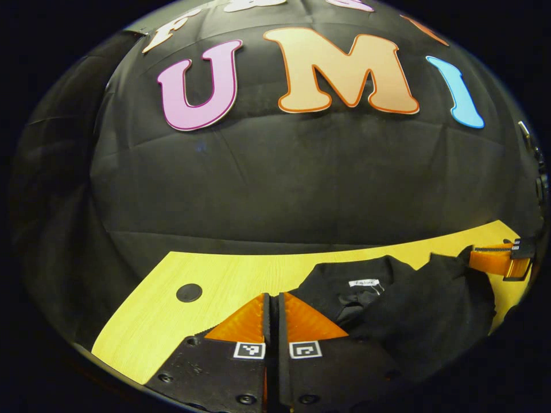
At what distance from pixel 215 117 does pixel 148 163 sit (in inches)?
10.58

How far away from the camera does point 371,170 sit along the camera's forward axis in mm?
338

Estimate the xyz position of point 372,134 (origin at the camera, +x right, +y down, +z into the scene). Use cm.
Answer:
(20.5, -17.3, 31.7)

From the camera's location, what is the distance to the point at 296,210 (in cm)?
40.6

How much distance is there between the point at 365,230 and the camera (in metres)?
0.38

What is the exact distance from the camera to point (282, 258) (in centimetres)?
33.5

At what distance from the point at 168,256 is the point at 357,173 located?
0.48 meters

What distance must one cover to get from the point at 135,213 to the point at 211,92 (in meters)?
0.49

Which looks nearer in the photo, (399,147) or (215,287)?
(215,287)

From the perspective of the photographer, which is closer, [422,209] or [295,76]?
[295,76]

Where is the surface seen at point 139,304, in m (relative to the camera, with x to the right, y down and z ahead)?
(-0.250, 0.202, 0.213)

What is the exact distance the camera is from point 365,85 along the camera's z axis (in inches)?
10.87

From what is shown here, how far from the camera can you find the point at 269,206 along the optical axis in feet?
1.37

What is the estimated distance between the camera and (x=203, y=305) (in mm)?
230

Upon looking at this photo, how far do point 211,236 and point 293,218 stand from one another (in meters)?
0.24

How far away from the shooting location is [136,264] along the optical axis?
1.748 feet

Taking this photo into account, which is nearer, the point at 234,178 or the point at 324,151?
the point at 324,151

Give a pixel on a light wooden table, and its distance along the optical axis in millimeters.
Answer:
[230,275], 300 millimeters
